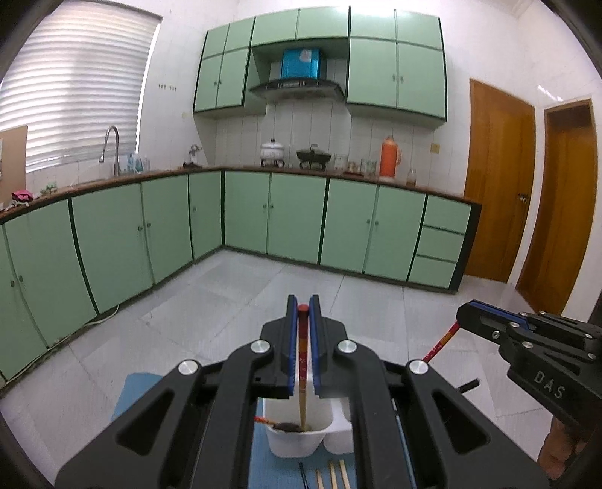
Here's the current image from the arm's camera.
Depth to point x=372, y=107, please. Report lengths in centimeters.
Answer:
Point x=372, y=107 has a depth from the camera of 146.4 cm.
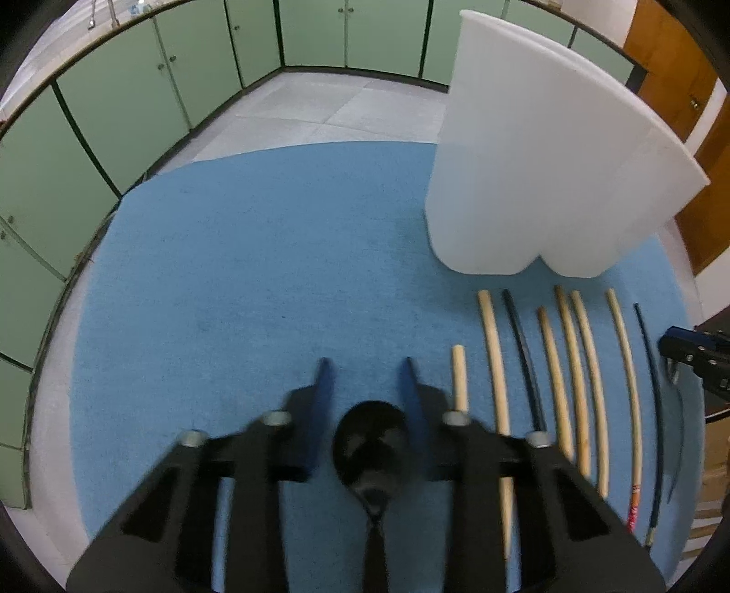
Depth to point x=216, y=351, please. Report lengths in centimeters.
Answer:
Point x=216, y=351 has a depth from the camera of 12.9 cm.
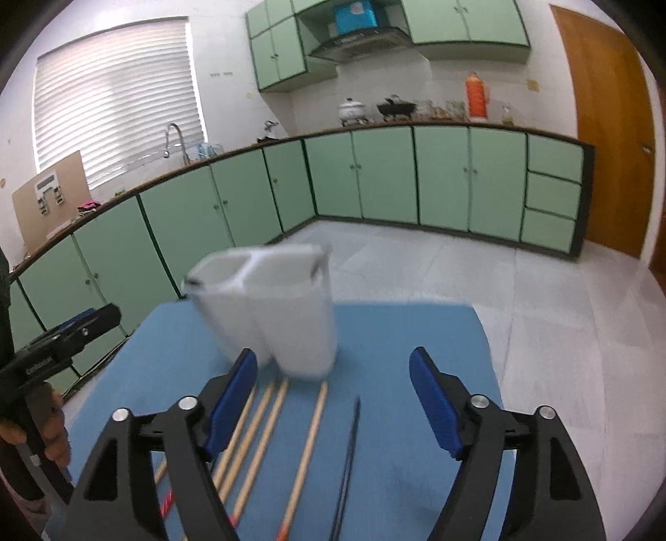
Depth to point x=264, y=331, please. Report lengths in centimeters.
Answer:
Point x=264, y=331 has a depth from the camera of 23.5 cm.
